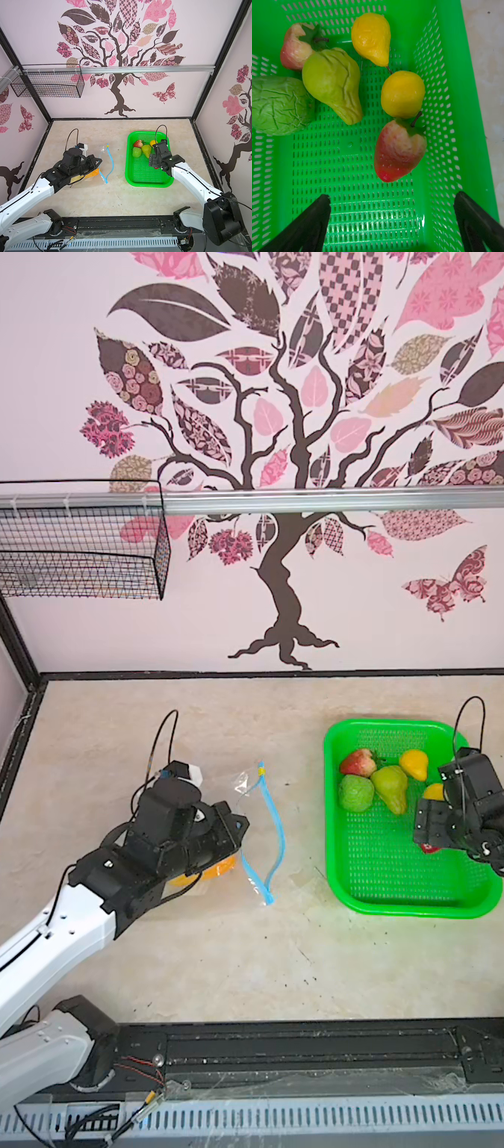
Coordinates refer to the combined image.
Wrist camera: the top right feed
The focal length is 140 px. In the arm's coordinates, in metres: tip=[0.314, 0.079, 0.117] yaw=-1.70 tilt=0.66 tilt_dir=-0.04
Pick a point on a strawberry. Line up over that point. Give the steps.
Strawberry: at (398, 151)
Going straight down, the gripper lands at: (394, 178)
Error right in the picture ≈ 0.005 m
Error up in the picture ≈ 0.030 m
Picture right, in the arm's axes = (cos(yaw), sin(yaw)) = (cos(-1.70), sin(-1.70)) = (-0.129, -0.992)
Picture up, in the arm's axes = (-sin(yaw), cos(yaw)) = (0.992, -0.129)
Move = error right × picture right + error up × picture up = 0.005 × (-0.129, -0.992) + 0.030 × (0.992, -0.129) = (0.029, -0.009) m
Target = tip + move = (0.314, 0.079) + (0.029, -0.009) = (0.343, 0.070) m
Length of the move = √(0.029² + (-0.009)²) = 0.030 m
Lined up before the move (within 0.02 m)? 0.030 ≥ 0.02, so no
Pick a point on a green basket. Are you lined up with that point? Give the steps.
Green basket: at (466, 109)
Going straight down, the gripper lands at: (394, 178)
Error right in the picture ≈ 0.059 m
Error up in the picture ≈ 0.060 m
Picture right, in the arm's axes = (cos(yaw), sin(yaw)) = (cos(-1.70), sin(-1.70)) = (-0.129, -0.992)
Picture up, in the arm's axes = (-sin(yaw), cos(yaw)) = (0.992, -0.129)
Move = error right × picture right + error up × picture up = 0.059 × (-0.129, -0.992) + 0.060 × (0.992, -0.129) = (0.052, -0.066) m
Target = tip + move = (0.314, 0.079) + (0.052, -0.066) = (0.366, 0.013) m
Length of the move = √(0.052² + (-0.066)²) = 0.084 m
Lined up (within 0.02 m)? 0.084 ≥ 0.02, so no
